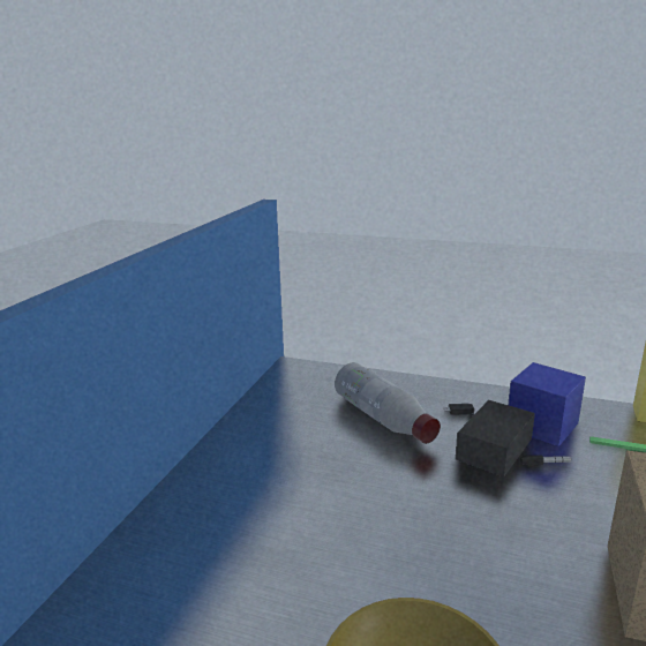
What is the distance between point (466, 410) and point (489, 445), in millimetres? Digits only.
117
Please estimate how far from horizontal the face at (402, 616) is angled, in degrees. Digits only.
51
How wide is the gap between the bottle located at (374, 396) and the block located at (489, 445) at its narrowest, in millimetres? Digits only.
26
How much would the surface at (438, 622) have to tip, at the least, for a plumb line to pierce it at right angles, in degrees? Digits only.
51
